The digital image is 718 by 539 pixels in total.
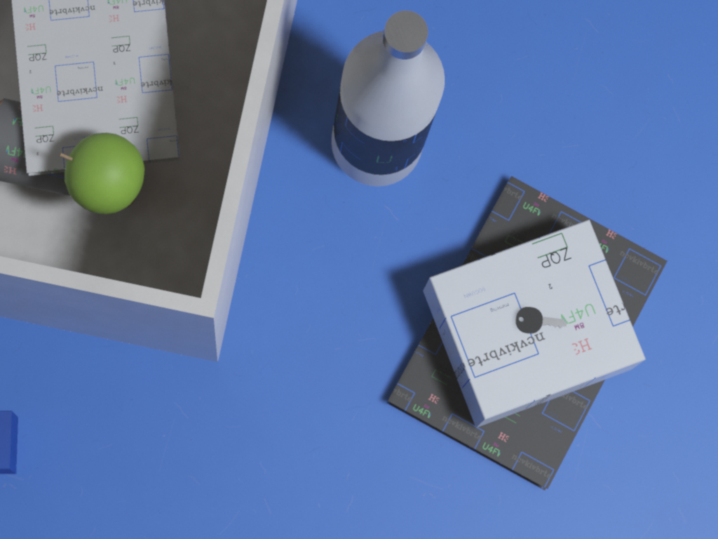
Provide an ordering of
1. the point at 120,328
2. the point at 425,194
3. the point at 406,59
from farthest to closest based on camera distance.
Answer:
the point at 425,194, the point at 120,328, the point at 406,59

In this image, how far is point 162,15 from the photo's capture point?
5.138ft

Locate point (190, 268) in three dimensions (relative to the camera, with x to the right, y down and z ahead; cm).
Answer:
(-13.8, -0.1, 161.2)

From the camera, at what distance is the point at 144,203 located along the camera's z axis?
1620mm

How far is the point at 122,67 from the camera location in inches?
61.36

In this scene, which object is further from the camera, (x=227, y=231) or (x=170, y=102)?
(x=170, y=102)

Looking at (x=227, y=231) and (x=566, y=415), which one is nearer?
(x=227, y=231)

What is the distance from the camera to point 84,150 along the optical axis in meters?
1.496

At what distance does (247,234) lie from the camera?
1.623 metres

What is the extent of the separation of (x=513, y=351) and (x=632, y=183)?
0.206 metres

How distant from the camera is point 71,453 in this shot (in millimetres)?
1581

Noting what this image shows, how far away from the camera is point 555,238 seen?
5.115ft

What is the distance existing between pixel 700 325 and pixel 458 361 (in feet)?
0.718

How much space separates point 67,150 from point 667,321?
1.670ft

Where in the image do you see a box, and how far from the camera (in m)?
(547, 356), 1.541 m

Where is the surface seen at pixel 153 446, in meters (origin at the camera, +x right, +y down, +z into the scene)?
(-0.165, 0.142, 1.586)

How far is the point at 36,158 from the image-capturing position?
1.546m

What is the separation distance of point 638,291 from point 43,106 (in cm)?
50.3

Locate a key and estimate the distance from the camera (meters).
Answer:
(535, 321), 1.543 meters
